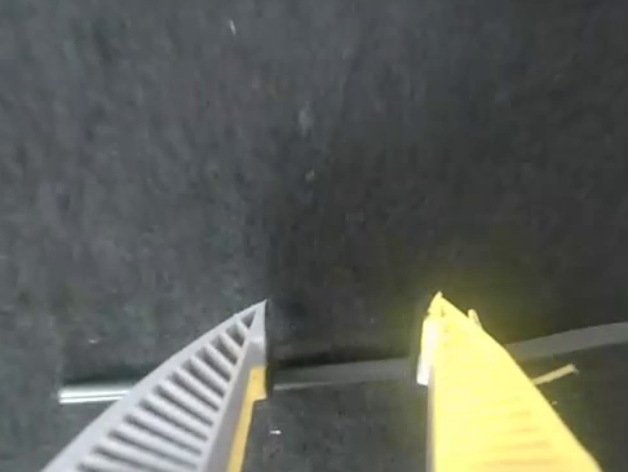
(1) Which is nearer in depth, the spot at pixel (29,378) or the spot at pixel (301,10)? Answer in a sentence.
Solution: That would be the spot at pixel (301,10).
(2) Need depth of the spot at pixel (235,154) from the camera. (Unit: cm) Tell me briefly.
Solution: Roughly 11.9 cm from the viewpoint.
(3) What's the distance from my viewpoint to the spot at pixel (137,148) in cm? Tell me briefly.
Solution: Roughly 11.9 cm from the viewpoint.
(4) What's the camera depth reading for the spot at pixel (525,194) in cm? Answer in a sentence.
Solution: The depth is 12.2 cm.
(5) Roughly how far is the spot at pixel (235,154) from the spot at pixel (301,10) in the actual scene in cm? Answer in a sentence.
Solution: I get 3.0 cm.
